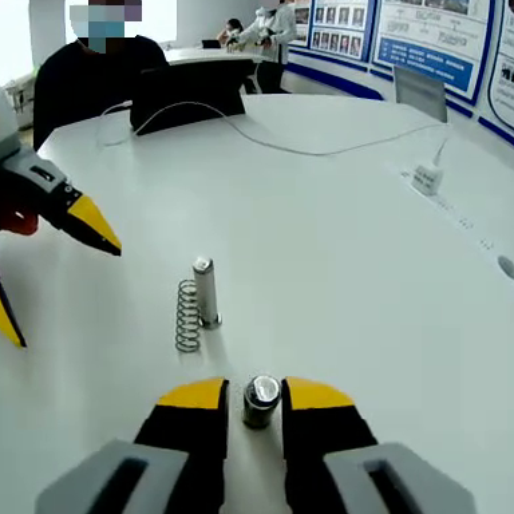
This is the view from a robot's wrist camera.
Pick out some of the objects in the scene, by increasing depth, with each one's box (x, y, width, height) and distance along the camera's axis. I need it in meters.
metal spring: [175, 280, 26, 72]; 0.193 m
white power adapter: [411, 139, 36, 58]; 0.326 m
black laptop: [130, 60, 119, 75]; 0.455 m
gray mesh chair: [394, 66, 53, 57]; 1.126 m

